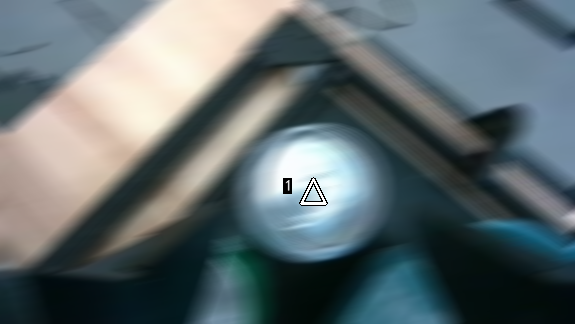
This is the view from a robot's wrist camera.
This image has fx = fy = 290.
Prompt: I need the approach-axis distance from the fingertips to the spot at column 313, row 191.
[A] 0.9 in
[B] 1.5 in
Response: [A]

